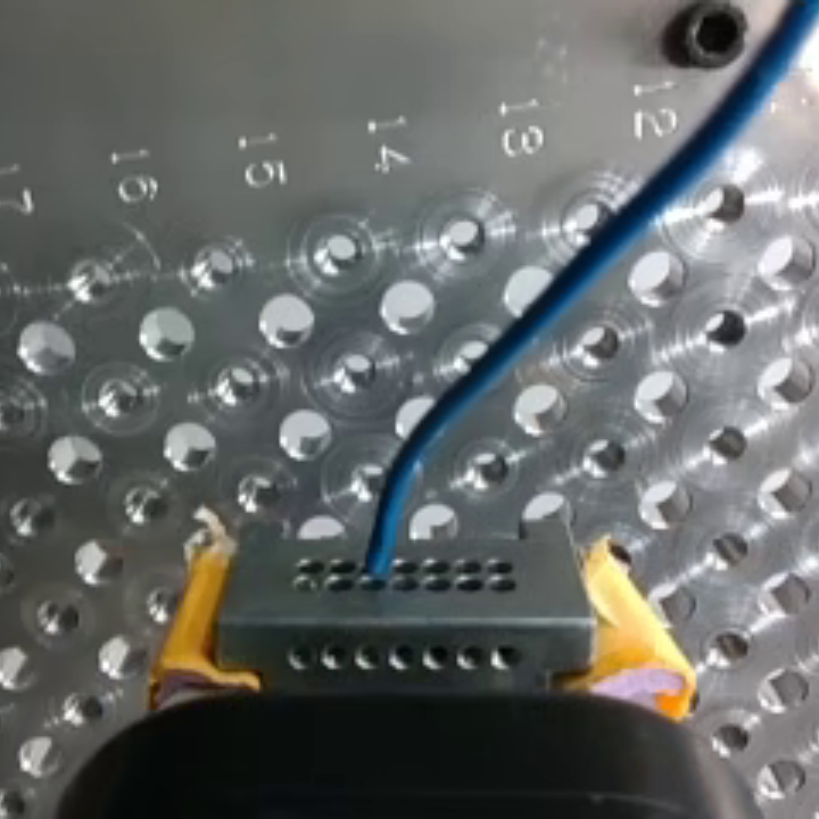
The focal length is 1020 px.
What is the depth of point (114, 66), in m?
0.15
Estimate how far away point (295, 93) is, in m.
0.15
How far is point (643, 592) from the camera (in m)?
0.18
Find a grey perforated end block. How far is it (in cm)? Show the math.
Location: (476, 622)
Edge pixels: (223, 607), (588, 607)
Size in pixels = 588 - 223 = 365 px
Real size ~ 3.9 cm
Distance = focal length * real size / size in pixels = 1020 * 3.9 / 365 = 10.9 cm
